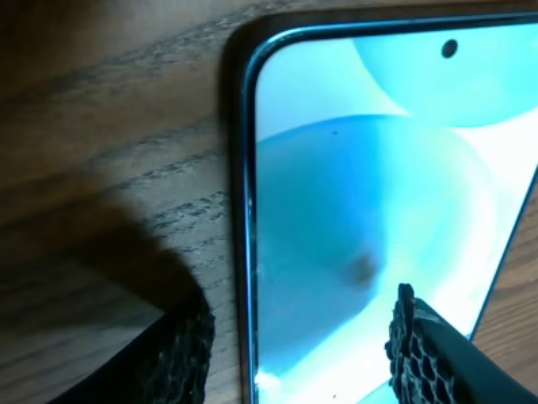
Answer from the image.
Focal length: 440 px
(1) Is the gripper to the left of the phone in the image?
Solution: yes
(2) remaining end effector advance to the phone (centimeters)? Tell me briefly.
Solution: 0.5cm or so.
